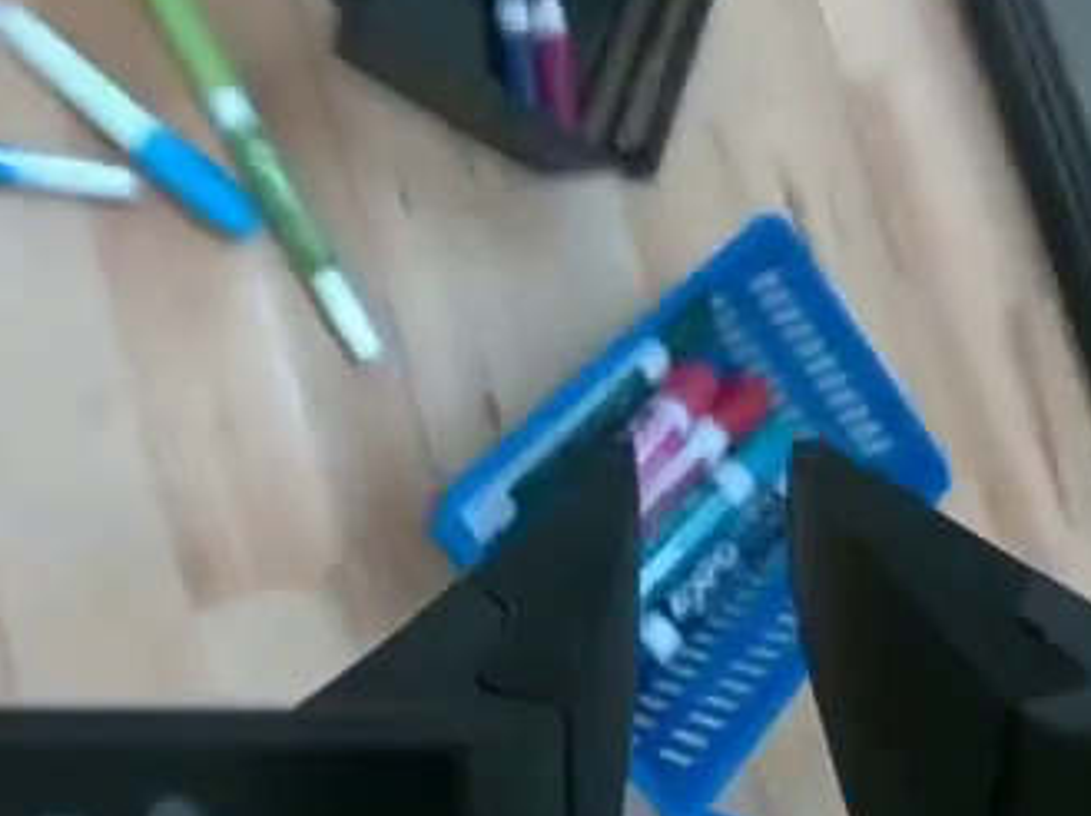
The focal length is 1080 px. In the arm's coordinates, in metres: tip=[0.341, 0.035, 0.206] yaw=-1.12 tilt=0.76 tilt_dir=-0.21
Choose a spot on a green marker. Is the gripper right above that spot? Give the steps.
Green marker: pixel (213, 81)
Spot straight below the gripper: (240, 512)
Offset right in the image: about -0.018 m
Offset up in the image: about 0.124 m
Image right, in the arm's axes = (cos(yaw), sin(yaw)) = (cos(-1.12), sin(-1.12)) = (0.436, -0.900)
Image up, in the arm's axes = (-sin(yaw), cos(yaw)) = (0.900, 0.436)
Move = offset right * image right + offset up * image up = -0.018 * (0.436, -0.900) + 0.124 * (0.900, 0.436) = (0.104, 0.070) m
New position = tip + move = (0.341, 0.035) + (0.104, 0.070) = (0.445, 0.105) m
Distance to move = sqrt(0.104^2 + 0.070^2) = 0.125 m
Lined up (within 0.02 m)? 0.125 >= 0.02, so no
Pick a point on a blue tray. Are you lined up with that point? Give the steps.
Blue tray: pixel (714, 698)
Spot straight below the gripper: (240, 512)
Offset right in the image: about 0.134 m
Offset up in the image: about -0.054 m
Image right, in the arm's axes = (cos(yaw), sin(yaw)) = (cos(-1.12), sin(-1.12)) = (0.436, -0.900)
Image up, in the arm's axes = (-sin(yaw), cos(yaw)) = (0.900, 0.436)
Move = offset right * image right + offset up * image up = 0.134 * (0.436, -0.900) + (-0.054) * (0.900, 0.436) = (0.010, -0.144) m
New position = tip + move = (0.341, 0.035) + (0.010, -0.144) = (0.351, -0.109) m
Distance to move = sqrt(0.010^2 + (-0.144)^2) = 0.144 m
Lined up (within 0.02 m)? 0.144 >= 0.02, so no
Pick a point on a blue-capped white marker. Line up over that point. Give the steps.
Blue-capped white marker: pixel (160, 150)
Spot straight below the gripper: (240, 512)
Offset right in the image: about -0.030 m
Offset up in the image: about 0.099 m
Image right, in the arm's axes = (cos(yaw), sin(yaw)) = (cos(-1.12), sin(-1.12)) = (0.436, -0.900)
Image up, in the arm's axes = (-sin(yaw), cos(yaw)) = (0.900, 0.436)
Move = offset right * image right + offset up * image up = -0.030 * (0.436, -0.900) + 0.099 * (0.900, 0.436) = (0.076, 0.070) m
New position = tip + move = (0.341, 0.035) + (0.076, 0.070) = (0.417, 0.105) m
Distance to move = sqrt(0.076^2 + 0.070^2) = 0.103 m
Lined up already (within 0.02 m)? 0.103 >= 0.02, so no
